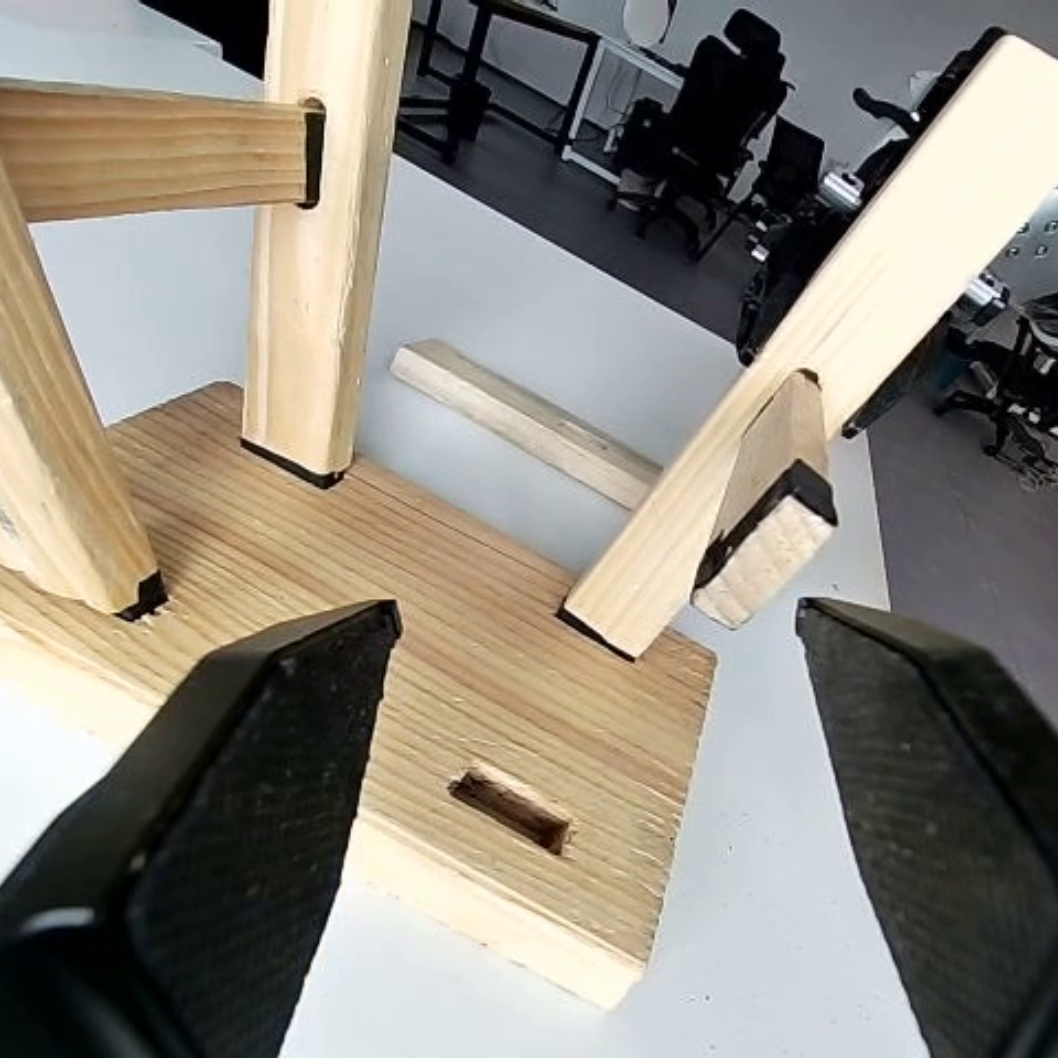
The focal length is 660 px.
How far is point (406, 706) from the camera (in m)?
0.196
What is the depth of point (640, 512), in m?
0.228
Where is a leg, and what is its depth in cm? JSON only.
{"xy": [821, 355], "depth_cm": 19.2}
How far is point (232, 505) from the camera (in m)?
0.219
